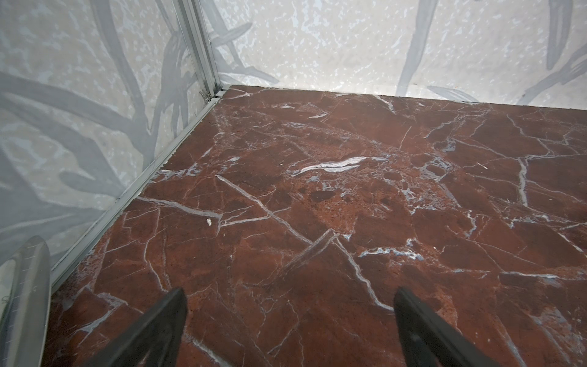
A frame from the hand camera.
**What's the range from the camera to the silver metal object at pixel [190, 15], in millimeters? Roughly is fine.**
About 358 millimeters

